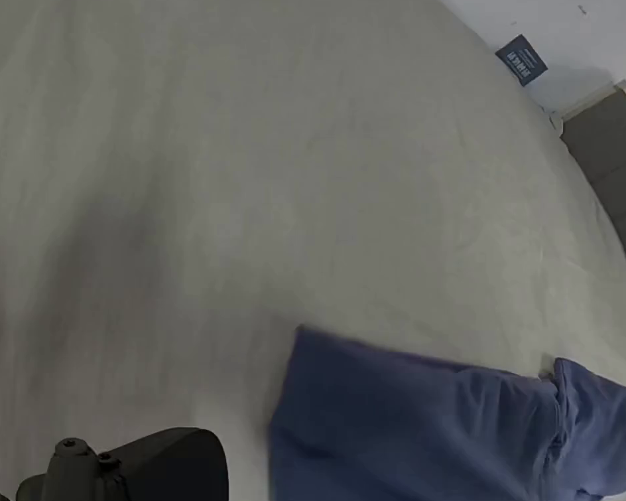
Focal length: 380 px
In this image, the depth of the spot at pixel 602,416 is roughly 294 mm.
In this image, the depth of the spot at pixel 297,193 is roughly 224 mm.
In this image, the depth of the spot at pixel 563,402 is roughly 284 mm.
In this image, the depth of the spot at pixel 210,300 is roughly 167 mm.
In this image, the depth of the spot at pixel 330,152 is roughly 258 mm.
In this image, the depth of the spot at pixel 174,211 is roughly 172 mm.
